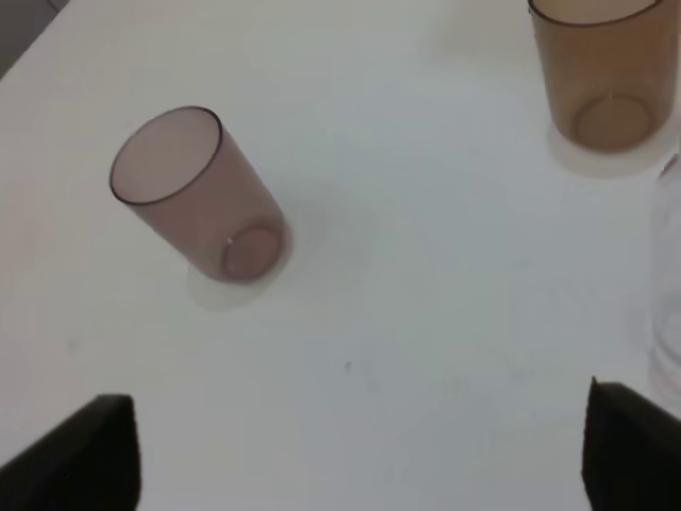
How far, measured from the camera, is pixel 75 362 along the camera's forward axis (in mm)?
413

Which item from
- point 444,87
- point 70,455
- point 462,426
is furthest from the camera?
point 444,87

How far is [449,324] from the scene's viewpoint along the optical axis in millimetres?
340

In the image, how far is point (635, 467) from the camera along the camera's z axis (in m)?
0.093

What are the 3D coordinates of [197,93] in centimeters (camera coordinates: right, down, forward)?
(-11.4, -12.9, 51.1)

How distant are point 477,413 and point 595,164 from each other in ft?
0.509

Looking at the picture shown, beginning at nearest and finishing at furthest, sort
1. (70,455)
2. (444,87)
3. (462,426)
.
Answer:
(70,455) → (462,426) → (444,87)

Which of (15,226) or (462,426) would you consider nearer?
(462,426)

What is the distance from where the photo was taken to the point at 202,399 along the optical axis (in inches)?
14.45

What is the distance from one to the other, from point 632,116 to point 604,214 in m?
0.052

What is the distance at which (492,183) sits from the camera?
378 mm

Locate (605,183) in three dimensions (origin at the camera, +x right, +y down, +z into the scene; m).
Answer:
(0.142, -0.040, 0.353)

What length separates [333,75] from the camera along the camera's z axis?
0.469 metres

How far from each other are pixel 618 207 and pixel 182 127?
23.9 centimetres

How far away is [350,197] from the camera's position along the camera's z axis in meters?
0.407

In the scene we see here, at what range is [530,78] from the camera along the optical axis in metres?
0.405

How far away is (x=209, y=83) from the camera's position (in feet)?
1.682

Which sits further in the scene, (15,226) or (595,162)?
(15,226)

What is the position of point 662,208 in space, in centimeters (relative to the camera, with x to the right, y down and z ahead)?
(16.3, -2.5, 33.3)

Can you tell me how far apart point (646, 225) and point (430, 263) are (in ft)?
0.365

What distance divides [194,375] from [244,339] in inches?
1.39

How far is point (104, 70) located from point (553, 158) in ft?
1.304

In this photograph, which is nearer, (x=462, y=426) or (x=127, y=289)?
(x=462, y=426)
